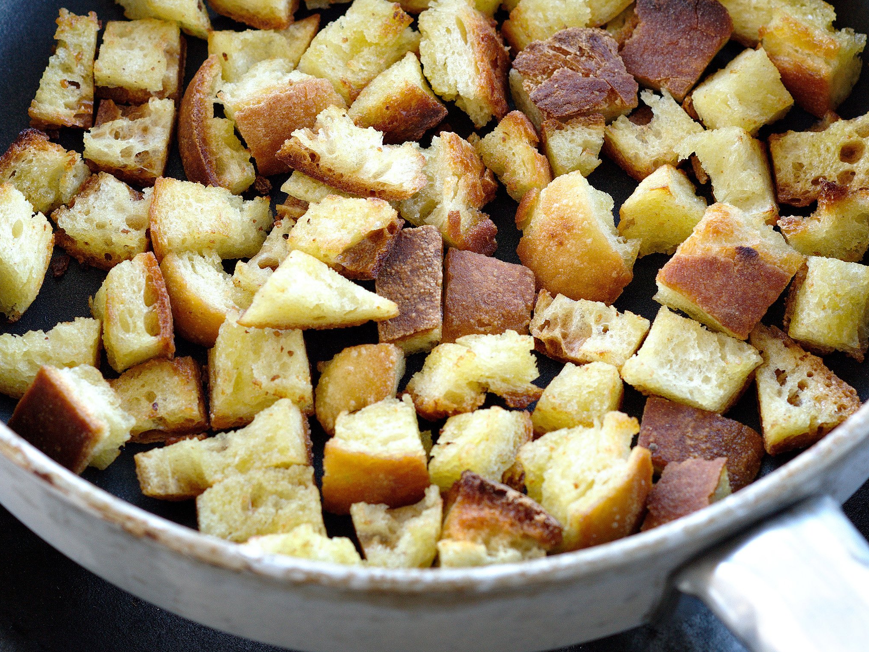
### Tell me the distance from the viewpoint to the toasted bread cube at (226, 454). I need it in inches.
From the viewpoint of this photo, the toasted bread cube at (226, 454) is 17.1in away.

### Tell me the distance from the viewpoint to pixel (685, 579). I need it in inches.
From the viewpoint of this photo, pixel (685, 579) is 14.5in away.

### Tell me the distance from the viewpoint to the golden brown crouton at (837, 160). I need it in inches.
From the viewpoint of this photo, the golden brown crouton at (837, 160) is 18.7in away.

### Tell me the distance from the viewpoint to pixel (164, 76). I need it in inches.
From the viewpoint of this photo, pixel (164, 76) is 19.5in away.

